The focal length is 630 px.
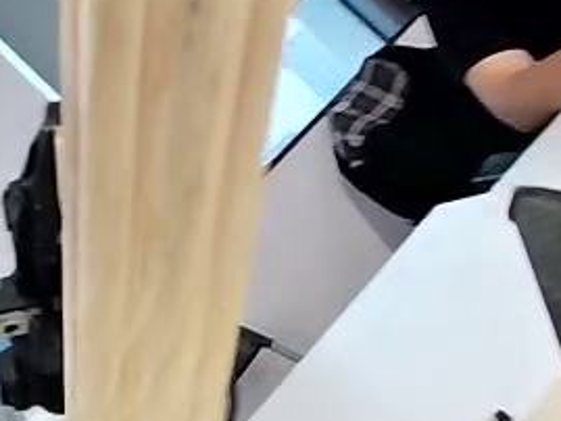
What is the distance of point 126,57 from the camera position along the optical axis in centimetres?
9.8

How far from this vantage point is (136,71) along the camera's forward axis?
0.100 metres

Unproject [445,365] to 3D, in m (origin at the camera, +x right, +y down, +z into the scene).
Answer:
(0.134, 0.128, 0.559)

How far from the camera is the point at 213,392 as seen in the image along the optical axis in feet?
0.456

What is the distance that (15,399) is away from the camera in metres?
0.330

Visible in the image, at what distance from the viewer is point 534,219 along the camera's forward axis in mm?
93

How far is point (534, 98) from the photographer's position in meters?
0.904

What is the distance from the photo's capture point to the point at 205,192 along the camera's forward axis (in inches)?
4.49

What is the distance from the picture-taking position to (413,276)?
2.680 ft

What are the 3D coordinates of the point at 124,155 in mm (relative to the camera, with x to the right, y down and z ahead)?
(-27, -10, 106)

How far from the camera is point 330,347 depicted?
0.843 metres
